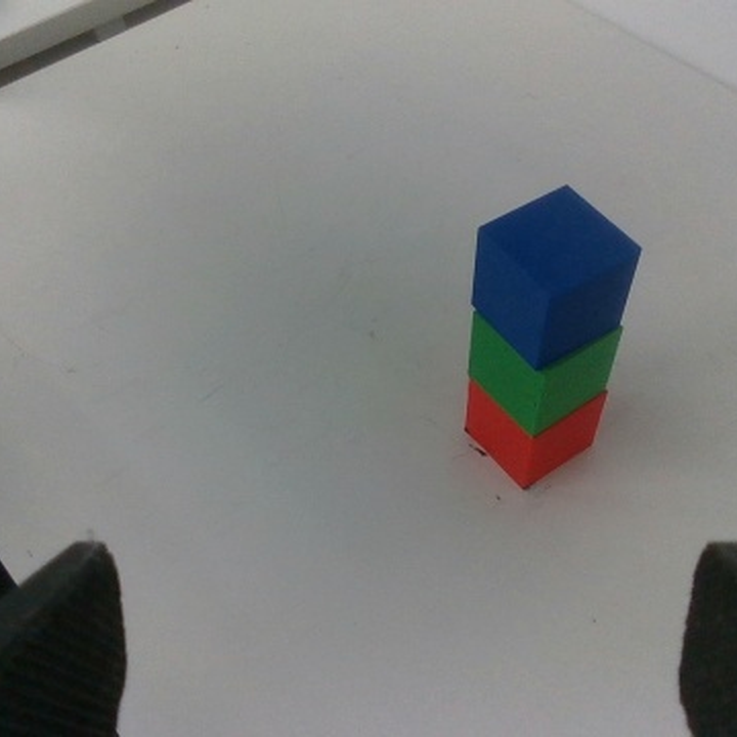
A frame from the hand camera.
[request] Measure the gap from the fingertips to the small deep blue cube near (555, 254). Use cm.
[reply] 28.7 cm.
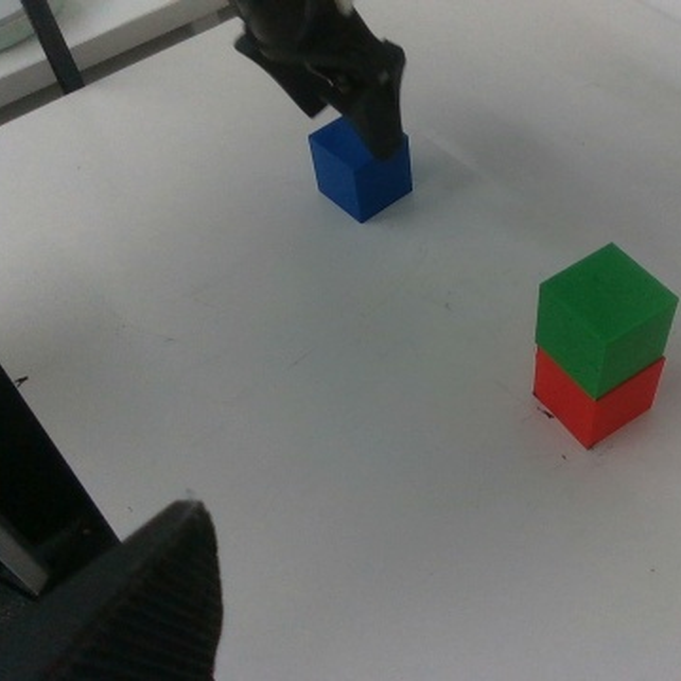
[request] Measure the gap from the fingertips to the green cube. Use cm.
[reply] 31.8 cm.
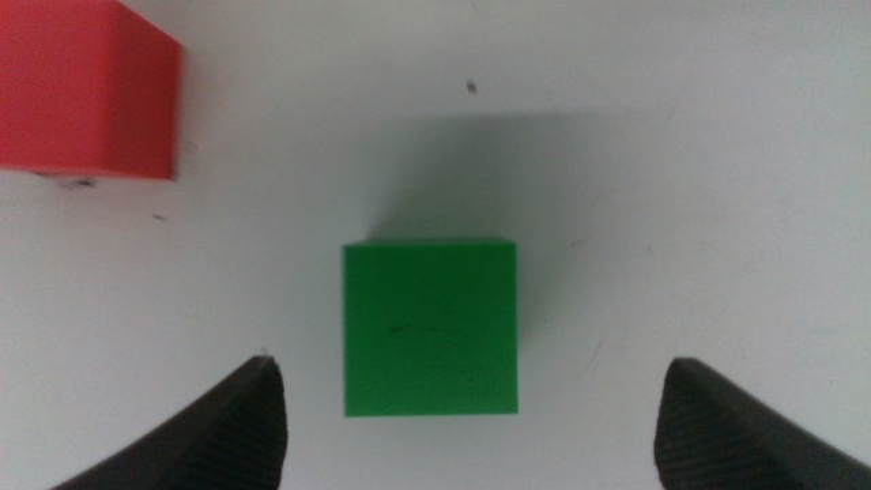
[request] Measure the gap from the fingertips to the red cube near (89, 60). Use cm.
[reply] 13.2 cm.
